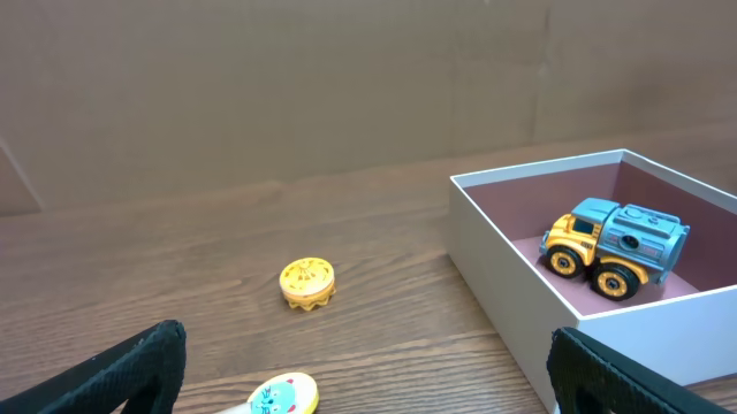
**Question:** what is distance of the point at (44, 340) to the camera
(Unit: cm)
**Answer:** That's 33.7 cm.

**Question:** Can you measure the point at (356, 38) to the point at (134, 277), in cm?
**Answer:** Roughly 41.0 cm in a straight line.

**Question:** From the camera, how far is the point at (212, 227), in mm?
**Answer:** Roughly 492 mm from the viewpoint.

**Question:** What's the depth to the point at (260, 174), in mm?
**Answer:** Approximately 592 mm.

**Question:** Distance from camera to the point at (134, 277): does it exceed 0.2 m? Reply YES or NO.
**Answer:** YES

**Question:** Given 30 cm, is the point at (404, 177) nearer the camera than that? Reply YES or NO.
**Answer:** NO

